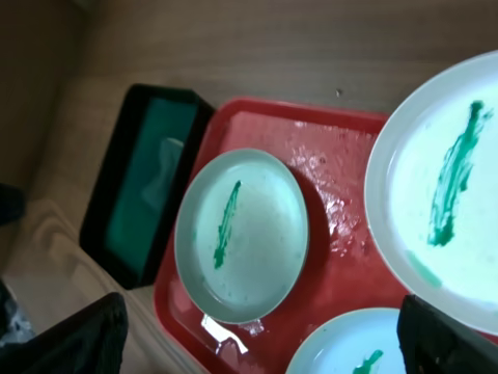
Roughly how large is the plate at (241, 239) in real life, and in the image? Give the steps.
Real size ~ 18.2 cm
Opposite edges: (241, 150), (241, 322)
Apparent size = 322 - 150 = 172 px
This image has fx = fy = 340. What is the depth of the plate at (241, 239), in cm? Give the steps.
Depth = focal length * real size / apparent size = 340 * 18.2 / 172 = 36.0 cm
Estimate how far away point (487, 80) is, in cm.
23.2
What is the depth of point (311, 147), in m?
0.342
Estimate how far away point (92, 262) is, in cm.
54.4
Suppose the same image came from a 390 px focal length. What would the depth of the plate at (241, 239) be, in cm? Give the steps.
Depth = focal length * real size / apparent size = 390 * 18.2 / 172 = 41.3 cm
